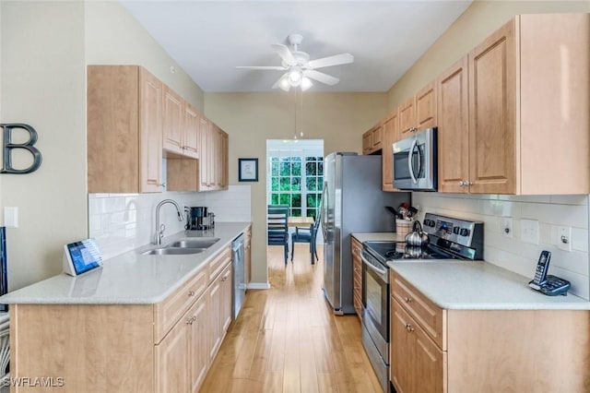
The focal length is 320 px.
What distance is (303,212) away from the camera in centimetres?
785

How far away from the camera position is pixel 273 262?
239 inches

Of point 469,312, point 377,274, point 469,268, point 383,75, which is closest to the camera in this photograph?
point 469,312

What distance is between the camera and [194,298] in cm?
200

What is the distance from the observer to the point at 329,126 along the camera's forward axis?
14.5 ft

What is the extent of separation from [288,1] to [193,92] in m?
2.04

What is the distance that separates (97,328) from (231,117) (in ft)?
11.3

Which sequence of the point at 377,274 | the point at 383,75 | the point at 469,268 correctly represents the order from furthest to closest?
the point at 383,75 → the point at 377,274 → the point at 469,268

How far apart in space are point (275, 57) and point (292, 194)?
188 inches

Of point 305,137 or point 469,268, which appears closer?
point 469,268

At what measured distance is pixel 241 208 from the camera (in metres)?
4.46

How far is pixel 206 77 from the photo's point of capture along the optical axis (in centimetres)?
387

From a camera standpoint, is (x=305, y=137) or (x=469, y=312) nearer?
(x=469, y=312)

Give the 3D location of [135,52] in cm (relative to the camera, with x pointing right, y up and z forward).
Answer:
(-126, 113, 254)

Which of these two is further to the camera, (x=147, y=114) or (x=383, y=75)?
(x=383, y=75)

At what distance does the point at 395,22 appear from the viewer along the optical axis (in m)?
2.61

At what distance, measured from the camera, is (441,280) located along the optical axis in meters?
1.71

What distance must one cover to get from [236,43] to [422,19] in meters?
1.60

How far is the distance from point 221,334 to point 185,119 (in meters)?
1.85

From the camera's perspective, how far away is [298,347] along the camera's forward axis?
282 centimetres

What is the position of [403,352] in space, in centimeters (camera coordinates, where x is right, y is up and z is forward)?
(64, -92, 190)

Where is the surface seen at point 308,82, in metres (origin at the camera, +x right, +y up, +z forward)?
(0.12, 1.04, 2.96)

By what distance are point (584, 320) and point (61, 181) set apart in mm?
2716
